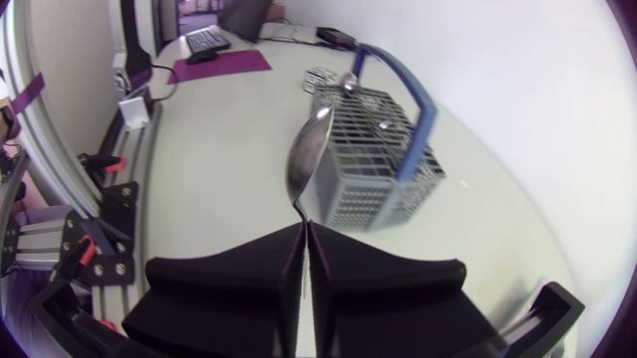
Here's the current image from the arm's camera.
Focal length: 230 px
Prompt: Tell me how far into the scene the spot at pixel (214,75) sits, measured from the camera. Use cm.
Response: 62 cm

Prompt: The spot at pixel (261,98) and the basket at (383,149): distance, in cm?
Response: 38 cm

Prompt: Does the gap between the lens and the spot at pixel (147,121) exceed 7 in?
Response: yes

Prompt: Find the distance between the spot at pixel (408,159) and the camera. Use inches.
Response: 9 in

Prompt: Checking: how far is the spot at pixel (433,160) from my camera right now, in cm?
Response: 27 cm

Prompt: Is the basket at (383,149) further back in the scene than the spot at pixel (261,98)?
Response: no

